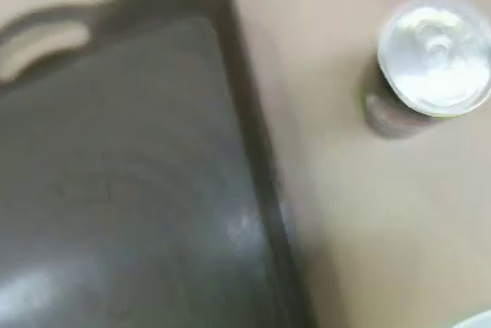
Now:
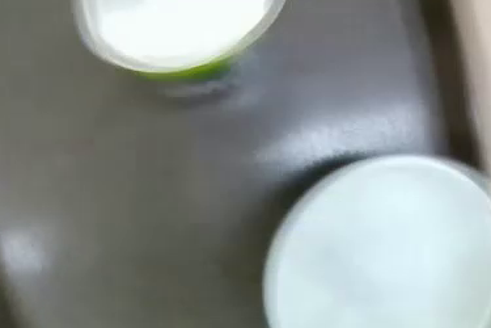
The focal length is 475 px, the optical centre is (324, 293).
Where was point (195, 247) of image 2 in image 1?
out of view
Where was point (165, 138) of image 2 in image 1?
[92, 281]
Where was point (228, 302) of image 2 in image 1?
out of view
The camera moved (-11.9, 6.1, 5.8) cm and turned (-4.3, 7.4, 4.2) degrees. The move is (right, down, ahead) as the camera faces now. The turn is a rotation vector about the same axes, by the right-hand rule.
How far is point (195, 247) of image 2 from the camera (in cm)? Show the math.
Match in image 1: out of view, so can't triangulate
Depth: about 24.0 cm
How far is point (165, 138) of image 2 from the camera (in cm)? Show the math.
Match in image 1: (92, 281)
Lens distortion: too large to triangulate
Depth: about 22.0 cm
